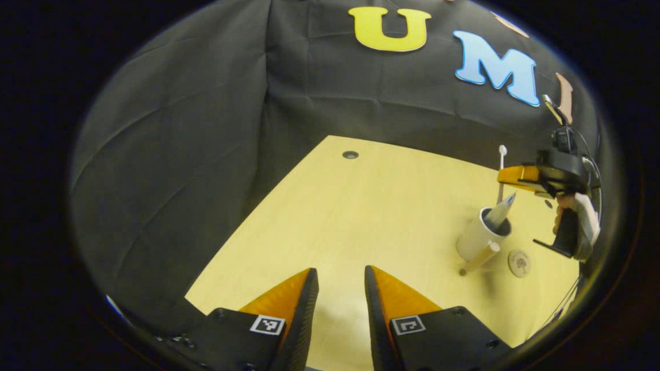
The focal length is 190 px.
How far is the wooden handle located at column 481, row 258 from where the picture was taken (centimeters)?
The camera is 23.7 cm from the wooden handle located at column 481, row 258.
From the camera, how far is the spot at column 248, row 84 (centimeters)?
Maybe 67.7 cm.
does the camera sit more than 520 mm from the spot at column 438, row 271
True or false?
false
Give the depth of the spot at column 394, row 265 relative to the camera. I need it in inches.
Close to 13.0 in.
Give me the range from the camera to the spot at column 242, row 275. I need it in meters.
Around 0.310 m.
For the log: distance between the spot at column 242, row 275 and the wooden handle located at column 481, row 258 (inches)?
Somewhere around 19.1 in.
